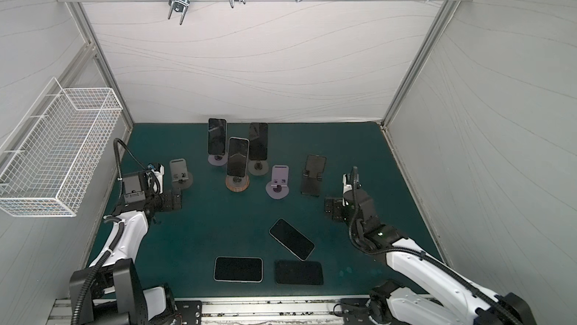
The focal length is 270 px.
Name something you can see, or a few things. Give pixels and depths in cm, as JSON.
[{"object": "silver-edged phone", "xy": [298, 244], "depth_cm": 89.4}, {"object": "white-edged phone", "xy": [232, 269], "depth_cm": 82.5}, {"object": "black folding phone stand", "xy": [312, 177], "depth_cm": 100.1}, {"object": "white wire basket", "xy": [49, 162], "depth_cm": 70.3}, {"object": "grey phone stand", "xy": [181, 178], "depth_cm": 99.5}, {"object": "pink-edged phone", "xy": [238, 149], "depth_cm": 94.4}]
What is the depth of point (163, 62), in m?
1.028
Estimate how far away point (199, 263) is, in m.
0.854
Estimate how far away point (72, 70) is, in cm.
83.6
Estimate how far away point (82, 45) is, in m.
0.929
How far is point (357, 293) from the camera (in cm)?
81.7
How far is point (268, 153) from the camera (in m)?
1.026
